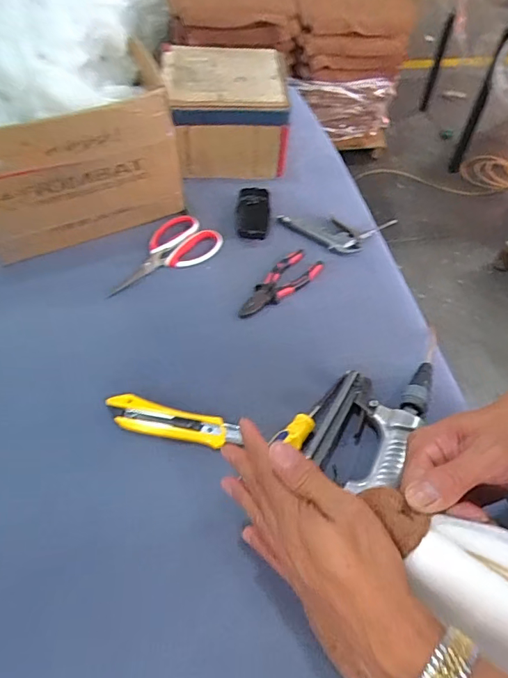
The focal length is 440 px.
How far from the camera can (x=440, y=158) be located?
85.62 inches

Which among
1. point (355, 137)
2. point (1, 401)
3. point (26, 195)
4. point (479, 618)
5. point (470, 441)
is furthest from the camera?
point (355, 137)

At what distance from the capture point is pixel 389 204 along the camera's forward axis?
1985 millimetres

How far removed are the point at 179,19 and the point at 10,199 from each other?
1367 mm

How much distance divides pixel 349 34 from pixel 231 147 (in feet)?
4.561

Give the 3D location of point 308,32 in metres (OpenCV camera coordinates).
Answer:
(0.207, -1.163, 1.655)

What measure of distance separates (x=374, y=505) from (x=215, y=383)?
0.285 m

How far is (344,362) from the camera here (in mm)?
560

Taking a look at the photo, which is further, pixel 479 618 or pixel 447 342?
pixel 447 342

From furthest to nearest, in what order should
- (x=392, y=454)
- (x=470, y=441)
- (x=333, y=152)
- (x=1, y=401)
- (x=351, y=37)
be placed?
(x=351, y=37) → (x=333, y=152) → (x=1, y=401) → (x=392, y=454) → (x=470, y=441)

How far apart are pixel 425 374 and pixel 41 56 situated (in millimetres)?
618

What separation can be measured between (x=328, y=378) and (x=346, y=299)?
0.460ft

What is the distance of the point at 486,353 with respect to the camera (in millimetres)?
1495

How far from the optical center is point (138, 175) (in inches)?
24.62

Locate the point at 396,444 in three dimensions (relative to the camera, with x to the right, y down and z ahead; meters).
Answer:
(0.152, 0.112, 0.465)

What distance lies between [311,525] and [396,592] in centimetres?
5.6

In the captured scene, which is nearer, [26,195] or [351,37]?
[26,195]

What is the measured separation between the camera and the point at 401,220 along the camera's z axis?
1.936 meters

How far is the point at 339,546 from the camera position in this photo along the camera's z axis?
9.84 inches

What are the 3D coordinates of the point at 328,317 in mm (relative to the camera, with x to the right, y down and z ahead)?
(104, -30, 605)

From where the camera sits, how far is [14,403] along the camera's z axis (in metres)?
0.516

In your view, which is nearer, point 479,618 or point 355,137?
point 479,618

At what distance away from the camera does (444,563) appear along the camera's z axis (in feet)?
0.828
